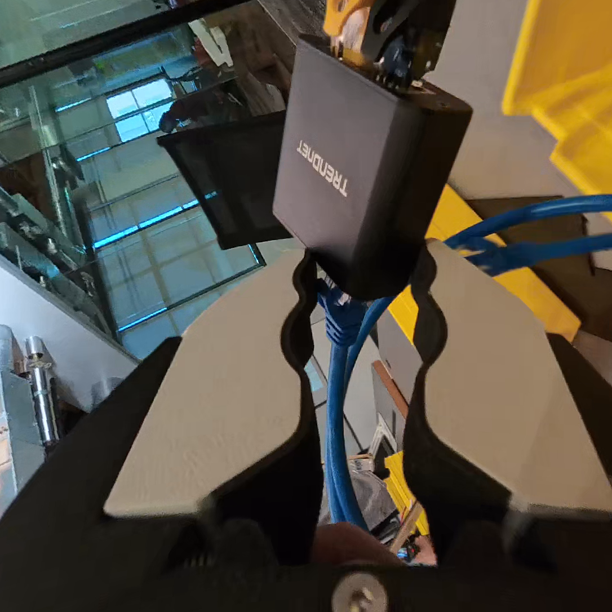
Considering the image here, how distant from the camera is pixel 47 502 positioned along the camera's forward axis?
0.227ft

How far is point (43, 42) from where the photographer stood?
484.4cm

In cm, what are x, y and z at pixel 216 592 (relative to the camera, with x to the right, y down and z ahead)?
(-0.9, 3.1, 5.3)

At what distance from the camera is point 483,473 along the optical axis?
2.52 inches

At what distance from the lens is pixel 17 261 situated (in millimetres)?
4291

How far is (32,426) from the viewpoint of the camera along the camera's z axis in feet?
11.355

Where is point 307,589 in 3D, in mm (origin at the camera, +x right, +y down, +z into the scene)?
(1, 31, 52)

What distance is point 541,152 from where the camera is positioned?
1.096 feet

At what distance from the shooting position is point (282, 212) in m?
0.140

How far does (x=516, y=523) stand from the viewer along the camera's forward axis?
5.9 cm

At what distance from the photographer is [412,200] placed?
0.347 feet
